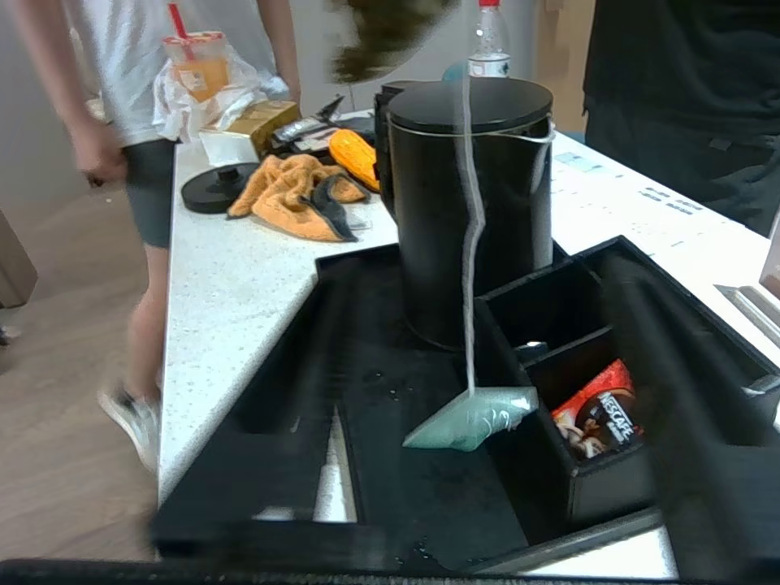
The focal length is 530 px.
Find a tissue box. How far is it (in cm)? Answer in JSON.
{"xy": [235, 143], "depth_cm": 79.2}
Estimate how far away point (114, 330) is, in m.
2.020
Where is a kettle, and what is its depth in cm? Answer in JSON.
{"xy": [509, 102], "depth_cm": 36.1}
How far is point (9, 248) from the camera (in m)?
2.231
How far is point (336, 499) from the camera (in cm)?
34.3
